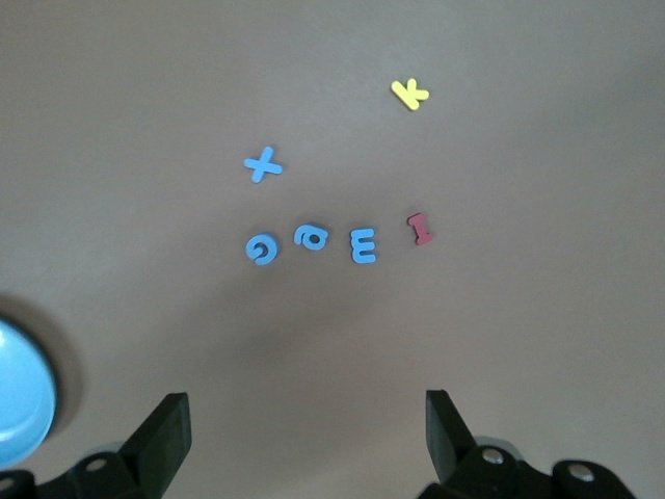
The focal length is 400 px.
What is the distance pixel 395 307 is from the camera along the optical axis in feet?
1.467

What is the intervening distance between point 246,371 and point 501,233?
32.3 cm

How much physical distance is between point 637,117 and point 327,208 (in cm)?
32.7

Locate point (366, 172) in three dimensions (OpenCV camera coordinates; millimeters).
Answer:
(32, -81, 410)

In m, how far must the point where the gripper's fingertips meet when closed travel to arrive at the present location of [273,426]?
0.357

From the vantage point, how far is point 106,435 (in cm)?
47.8

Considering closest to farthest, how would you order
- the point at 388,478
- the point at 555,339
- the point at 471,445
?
the point at 471,445, the point at 555,339, the point at 388,478

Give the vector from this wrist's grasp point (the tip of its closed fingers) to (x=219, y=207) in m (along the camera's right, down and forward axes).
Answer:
(-0.108, -0.105, 0.251)

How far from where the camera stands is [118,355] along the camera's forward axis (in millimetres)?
453

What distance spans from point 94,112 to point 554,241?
491 millimetres

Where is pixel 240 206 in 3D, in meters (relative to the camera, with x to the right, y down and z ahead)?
(-0.097, -0.046, 0.415)

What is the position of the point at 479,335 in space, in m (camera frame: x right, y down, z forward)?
(0.166, 0.096, 0.458)

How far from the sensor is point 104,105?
0.388 metres

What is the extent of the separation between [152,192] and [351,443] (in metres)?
0.369

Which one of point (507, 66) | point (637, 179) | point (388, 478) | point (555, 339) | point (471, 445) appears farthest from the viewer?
point (388, 478)

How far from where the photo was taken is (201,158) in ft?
1.319

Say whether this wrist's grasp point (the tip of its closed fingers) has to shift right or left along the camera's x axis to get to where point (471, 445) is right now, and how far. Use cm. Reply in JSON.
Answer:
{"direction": "right", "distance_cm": 5.0}

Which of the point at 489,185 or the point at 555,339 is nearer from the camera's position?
the point at 489,185

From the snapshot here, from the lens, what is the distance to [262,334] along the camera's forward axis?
451 mm

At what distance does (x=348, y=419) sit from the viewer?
48.1cm

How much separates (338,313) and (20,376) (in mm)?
367

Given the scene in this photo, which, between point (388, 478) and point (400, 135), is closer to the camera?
point (400, 135)

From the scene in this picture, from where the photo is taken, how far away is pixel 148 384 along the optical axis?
1.517 ft

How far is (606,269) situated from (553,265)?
6.1 cm

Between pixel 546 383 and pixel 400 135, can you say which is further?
pixel 546 383

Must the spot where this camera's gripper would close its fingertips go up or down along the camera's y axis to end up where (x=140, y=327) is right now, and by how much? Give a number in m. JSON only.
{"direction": "down", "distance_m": 0.026}

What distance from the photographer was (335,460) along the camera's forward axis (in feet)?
1.623
